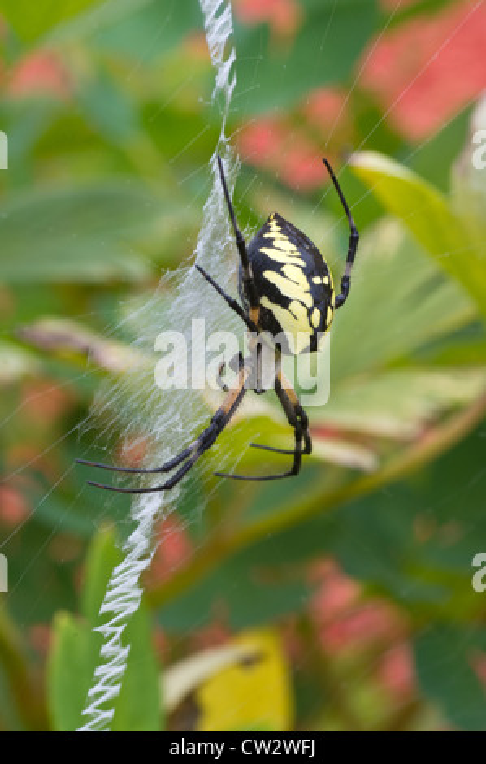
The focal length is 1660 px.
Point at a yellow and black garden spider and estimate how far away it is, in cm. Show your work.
Pixel: (273, 312)
Edges: (169, 488), (335, 176)
Size in pixels = √((335 − 169)² + (488 − 176)²) = 353 px
Physical size ≈ 5.7 cm
Depth = focal length × physical size ÷ size in pixels = 1660 × 5.7 ÷ 353 = 26.8 cm
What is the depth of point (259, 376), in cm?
31.4
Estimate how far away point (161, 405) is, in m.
0.290
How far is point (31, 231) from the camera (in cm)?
29.4
